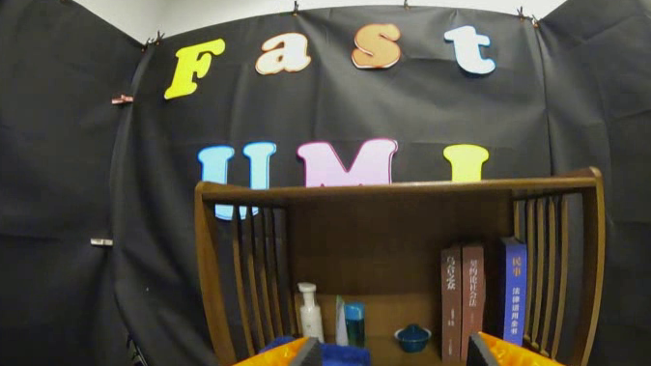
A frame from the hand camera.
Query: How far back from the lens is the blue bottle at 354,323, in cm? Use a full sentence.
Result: From the lens, the blue bottle at 354,323 is about 55.2 cm away.
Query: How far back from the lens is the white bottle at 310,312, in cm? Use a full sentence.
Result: From the lens, the white bottle at 310,312 is about 57.7 cm away.
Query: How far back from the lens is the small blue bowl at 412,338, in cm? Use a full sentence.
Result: From the lens, the small blue bowl at 412,338 is about 54.5 cm away.
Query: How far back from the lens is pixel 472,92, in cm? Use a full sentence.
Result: From the lens, pixel 472,92 is about 101.6 cm away.
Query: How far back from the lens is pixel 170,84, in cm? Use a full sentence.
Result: From the lens, pixel 170,84 is about 123.1 cm away.
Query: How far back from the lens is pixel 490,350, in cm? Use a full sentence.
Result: From the lens, pixel 490,350 is about 10.5 cm away.
